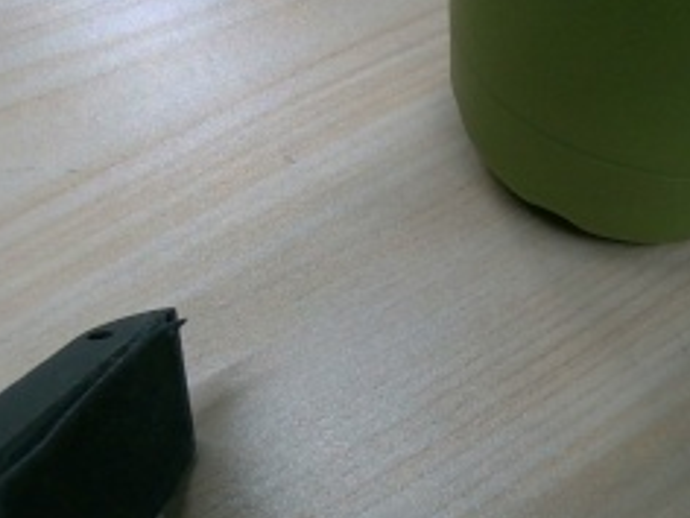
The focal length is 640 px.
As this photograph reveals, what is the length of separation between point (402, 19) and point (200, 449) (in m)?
0.10

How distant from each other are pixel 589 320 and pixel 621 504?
30 millimetres

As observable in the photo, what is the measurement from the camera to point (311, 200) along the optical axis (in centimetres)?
12.1

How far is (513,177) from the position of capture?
0.347 ft

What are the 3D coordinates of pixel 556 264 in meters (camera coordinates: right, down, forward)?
(0.037, 0.001, 0.108)

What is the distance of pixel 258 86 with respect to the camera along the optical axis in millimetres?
137

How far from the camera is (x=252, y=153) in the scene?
128 mm

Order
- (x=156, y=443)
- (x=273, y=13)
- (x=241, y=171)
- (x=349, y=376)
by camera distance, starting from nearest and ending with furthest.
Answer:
(x=156, y=443) < (x=349, y=376) < (x=241, y=171) < (x=273, y=13)

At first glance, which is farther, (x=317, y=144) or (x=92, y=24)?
(x=92, y=24)

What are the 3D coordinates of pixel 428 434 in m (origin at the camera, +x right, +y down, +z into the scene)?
(0.013, 0.027, 0.096)

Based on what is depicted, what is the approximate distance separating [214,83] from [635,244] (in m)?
0.09

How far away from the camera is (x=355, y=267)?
0.11 m

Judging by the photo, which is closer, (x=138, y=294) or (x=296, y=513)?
(x=296, y=513)

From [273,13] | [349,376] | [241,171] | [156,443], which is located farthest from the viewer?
[273,13]

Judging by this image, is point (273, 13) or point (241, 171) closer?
point (241, 171)

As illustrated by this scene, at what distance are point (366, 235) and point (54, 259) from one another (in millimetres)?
55

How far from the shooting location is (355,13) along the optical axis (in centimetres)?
14.5

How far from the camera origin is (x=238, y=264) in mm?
116

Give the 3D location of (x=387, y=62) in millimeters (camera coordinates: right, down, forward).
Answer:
(9, -41, 136)

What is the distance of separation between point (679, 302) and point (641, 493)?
33 mm

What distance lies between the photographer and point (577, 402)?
0.313 feet

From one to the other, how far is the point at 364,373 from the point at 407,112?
5.5 centimetres

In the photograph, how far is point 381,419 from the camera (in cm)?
9.9
